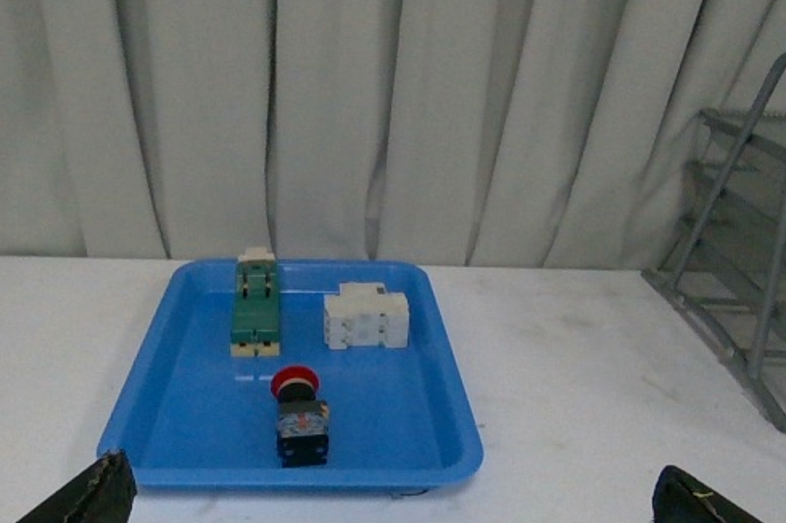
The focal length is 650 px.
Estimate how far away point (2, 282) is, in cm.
72.2
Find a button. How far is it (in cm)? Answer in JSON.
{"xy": [301, 419], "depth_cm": 46.6}
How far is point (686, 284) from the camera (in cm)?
70.3
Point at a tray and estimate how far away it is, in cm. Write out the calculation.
Pixel: (197, 395)
Opposite edges: (130, 371), (459, 377)
Span in pixels = sqrt((459 - 130)^2 + (377 - 371)^2) = 329 px
Real span: about 26.7 cm
Distance from the camera = focal length * real span / span in pixels = 650 * 26.7 / 329 = 52.8 cm
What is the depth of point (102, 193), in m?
0.70
